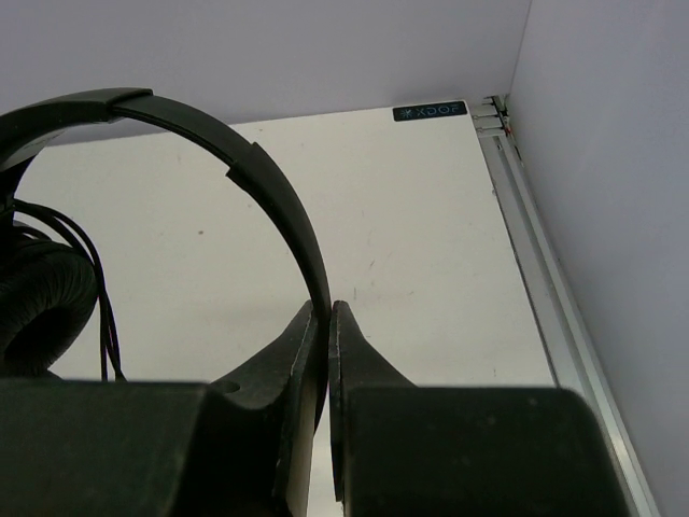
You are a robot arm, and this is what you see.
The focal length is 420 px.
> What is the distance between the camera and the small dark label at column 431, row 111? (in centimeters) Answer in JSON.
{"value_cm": 64.6}
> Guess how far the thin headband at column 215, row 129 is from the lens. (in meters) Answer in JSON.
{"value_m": 0.106}
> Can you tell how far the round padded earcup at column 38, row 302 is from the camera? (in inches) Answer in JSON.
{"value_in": 5.7}
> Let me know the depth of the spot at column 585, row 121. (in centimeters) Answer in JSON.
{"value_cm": 43.9}
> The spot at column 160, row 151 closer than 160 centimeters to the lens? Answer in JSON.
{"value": true}
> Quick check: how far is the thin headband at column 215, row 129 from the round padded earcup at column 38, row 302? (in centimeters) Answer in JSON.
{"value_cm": 9.5}
